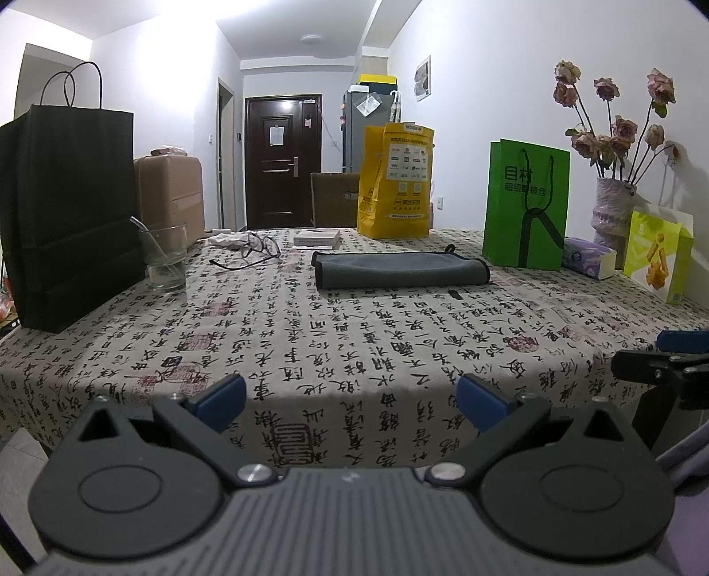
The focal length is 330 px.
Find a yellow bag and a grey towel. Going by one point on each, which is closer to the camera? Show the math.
Yellow bag: at (395, 178), depth ≈ 79.0 cm
Grey towel: at (402, 269), depth ≈ 52.2 cm
Depths: 52.2 < 79.0
Closer to the camera: grey towel
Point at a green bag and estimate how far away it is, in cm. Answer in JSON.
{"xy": [527, 191], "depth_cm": 59.2}
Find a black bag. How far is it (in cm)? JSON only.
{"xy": [87, 239], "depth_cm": 38.1}
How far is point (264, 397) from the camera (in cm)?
26.5
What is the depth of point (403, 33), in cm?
258.9
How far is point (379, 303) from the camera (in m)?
0.46
